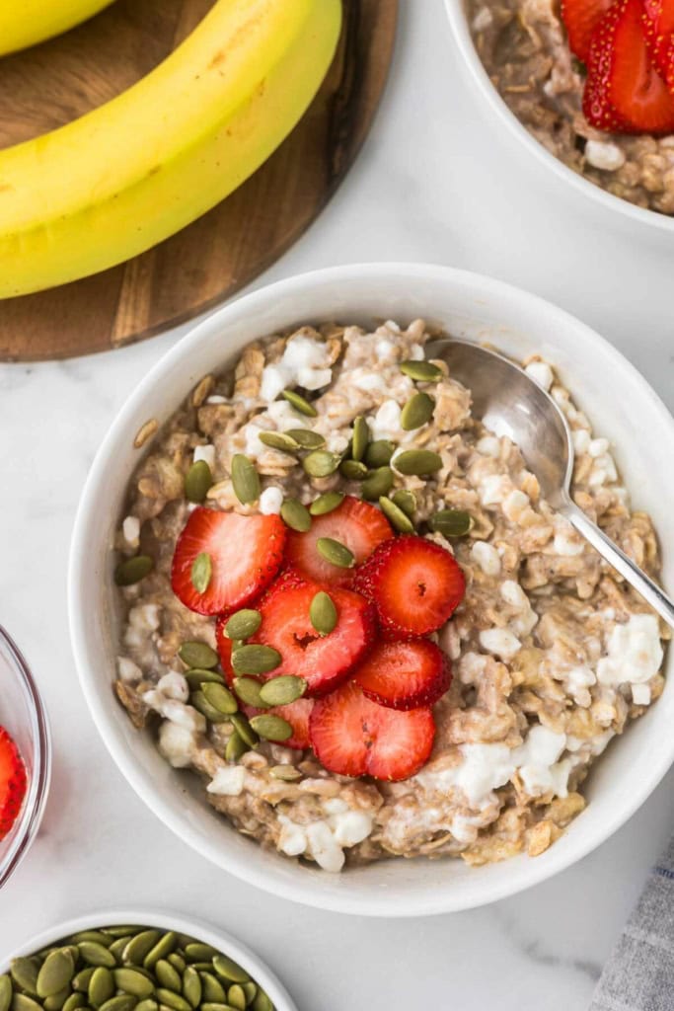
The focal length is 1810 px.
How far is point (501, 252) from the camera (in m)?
0.501
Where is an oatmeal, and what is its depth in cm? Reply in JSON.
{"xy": [495, 640], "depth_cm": 43.7}
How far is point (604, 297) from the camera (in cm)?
50.0
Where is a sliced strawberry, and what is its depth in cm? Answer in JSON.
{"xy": [369, 736], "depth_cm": 43.8}
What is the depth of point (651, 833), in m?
0.493
